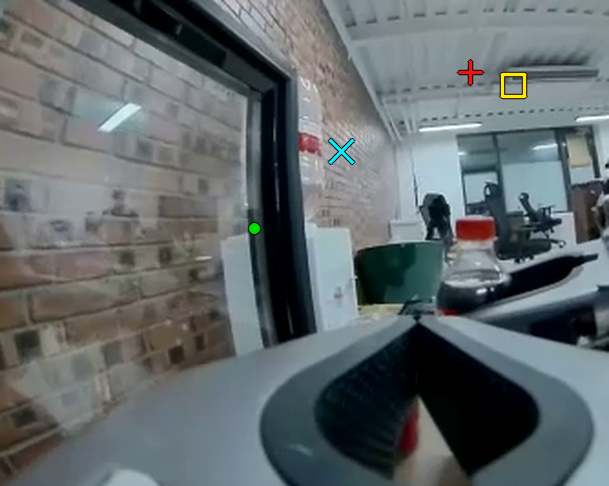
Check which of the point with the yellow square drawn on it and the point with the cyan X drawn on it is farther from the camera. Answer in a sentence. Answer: Farther: the point with the yellow square drawn on it
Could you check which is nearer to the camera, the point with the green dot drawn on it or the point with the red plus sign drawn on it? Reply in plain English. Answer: Should be the point with the green dot drawn on it.
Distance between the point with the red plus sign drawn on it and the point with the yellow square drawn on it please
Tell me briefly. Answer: About 0.63 m apart.
